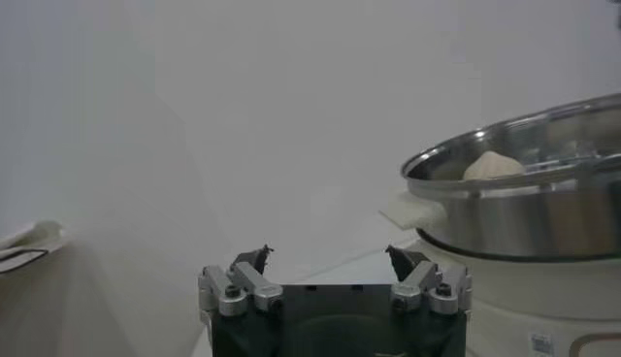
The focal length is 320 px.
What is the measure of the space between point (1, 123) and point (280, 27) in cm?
56.4

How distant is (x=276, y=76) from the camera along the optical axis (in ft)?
2.087

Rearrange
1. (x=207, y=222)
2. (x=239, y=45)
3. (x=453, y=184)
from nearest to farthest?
(x=453, y=184), (x=239, y=45), (x=207, y=222)

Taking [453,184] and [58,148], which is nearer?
[453,184]

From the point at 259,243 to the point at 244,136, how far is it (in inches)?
9.08

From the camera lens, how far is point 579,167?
0.732ft

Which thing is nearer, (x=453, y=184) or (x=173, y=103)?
(x=453, y=184)

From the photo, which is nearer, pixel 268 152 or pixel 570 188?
pixel 570 188

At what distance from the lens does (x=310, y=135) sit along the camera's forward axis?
66.3 centimetres

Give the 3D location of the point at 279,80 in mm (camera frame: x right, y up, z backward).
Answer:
(-64, 199, -638)

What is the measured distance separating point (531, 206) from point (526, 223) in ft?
0.051

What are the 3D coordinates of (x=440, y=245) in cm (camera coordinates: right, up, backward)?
(13.2, -6.8, -32.8)

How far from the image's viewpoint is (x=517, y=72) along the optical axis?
67.9cm

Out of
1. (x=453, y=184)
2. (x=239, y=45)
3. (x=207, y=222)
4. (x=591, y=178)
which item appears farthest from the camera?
(x=207, y=222)

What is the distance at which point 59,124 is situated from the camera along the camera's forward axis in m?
0.613

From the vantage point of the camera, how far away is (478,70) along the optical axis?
0.672 meters

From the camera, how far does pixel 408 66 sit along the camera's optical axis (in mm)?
658

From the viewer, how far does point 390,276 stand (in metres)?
0.596

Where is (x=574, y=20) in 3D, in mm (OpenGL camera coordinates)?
(559, 338, -673)

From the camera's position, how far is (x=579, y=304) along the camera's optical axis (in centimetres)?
24.8

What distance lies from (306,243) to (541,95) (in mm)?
609

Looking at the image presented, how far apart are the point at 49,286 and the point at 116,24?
1.834 ft

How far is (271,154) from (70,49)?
0.421 meters
